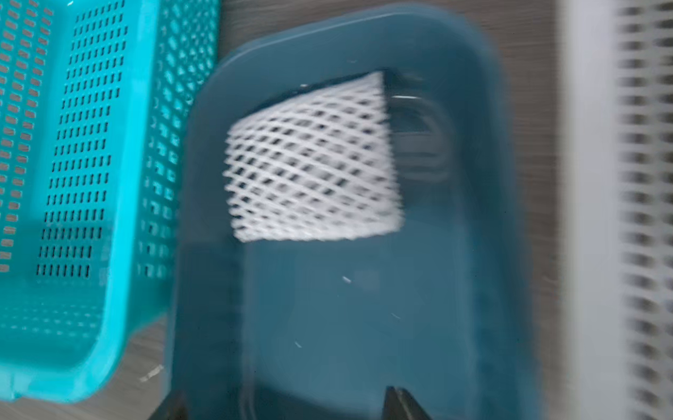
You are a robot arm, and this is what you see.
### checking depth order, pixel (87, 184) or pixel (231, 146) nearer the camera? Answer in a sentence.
Of the two, pixel (87, 184) and pixel (231, 146), the one nearest the camera is pixel (231, 146).

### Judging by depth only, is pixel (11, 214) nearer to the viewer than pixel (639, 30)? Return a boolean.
False

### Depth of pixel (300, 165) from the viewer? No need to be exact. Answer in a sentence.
Looking through the camera, pixel (300, 165) is about 19 centimeters away.

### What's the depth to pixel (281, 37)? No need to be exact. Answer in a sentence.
Pixel (281, 37) appears at a camera distance of 19 centimeters.

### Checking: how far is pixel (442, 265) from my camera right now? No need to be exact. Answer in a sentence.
The distance from the camera to pixel (442, 265) is 21 centimeters.

